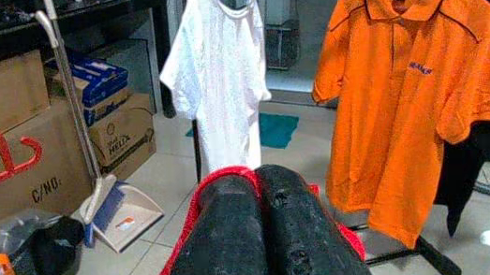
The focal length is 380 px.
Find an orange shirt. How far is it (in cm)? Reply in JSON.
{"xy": [409, 60], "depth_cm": 84.1}
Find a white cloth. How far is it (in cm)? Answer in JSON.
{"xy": [215, 69], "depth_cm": 76.0}
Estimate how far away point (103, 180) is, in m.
1.26
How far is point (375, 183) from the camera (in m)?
1.02
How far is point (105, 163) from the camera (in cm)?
139.3
